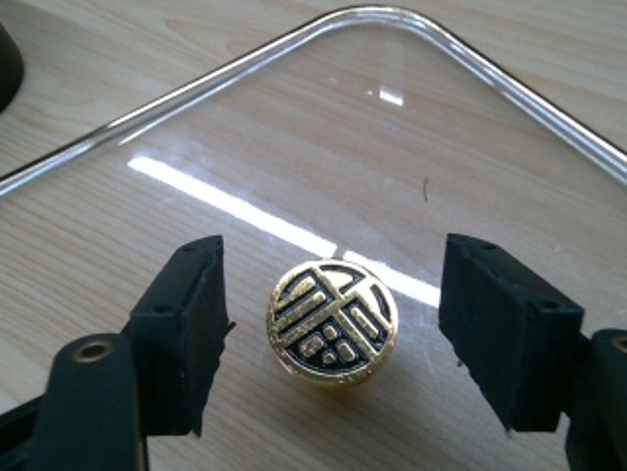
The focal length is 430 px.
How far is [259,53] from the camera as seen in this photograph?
197 millimetres

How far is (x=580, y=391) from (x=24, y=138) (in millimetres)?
208

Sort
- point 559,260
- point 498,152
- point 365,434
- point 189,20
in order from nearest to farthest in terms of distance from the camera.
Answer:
point 365,434 → point 559,260 → point 498,152 → point 189,20

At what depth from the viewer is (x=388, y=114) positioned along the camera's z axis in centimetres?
17.9

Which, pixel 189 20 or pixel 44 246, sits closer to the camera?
pixel 44 246

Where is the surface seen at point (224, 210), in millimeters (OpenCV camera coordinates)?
(-33, -9, 156)

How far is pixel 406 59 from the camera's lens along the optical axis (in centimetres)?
19.5

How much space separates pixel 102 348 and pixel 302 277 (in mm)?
43

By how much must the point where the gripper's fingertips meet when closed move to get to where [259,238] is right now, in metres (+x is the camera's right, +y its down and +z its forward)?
(-0.024, -0.005, 0.038)

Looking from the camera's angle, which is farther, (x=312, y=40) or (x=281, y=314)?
(x=312, y=40)

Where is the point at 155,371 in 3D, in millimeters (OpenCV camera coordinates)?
(-25, 22, 67)

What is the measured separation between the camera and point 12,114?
183 millimetres

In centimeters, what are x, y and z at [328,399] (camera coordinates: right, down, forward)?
(0.4, 4.8, 12.4)

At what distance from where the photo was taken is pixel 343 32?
8.11 inches

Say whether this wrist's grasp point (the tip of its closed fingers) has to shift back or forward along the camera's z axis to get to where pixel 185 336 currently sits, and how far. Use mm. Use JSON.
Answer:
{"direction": "back", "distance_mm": 45}

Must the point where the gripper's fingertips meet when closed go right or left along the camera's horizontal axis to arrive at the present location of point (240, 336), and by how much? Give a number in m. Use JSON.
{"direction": "left", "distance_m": 0.028}

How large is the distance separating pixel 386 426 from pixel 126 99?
16.8cm

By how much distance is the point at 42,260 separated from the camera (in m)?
0.15

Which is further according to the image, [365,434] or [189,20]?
[189,20]

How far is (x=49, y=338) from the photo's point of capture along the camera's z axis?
13.3 cm

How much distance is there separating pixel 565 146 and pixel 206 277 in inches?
6.08

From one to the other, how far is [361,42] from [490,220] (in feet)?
0.35

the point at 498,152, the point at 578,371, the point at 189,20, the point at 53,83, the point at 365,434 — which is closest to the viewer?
the point at 578,371

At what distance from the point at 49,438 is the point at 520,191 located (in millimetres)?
159

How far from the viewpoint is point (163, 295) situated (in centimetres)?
7.2

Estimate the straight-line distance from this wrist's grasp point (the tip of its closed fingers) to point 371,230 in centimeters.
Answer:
4.3

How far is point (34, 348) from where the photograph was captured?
13.2 cm
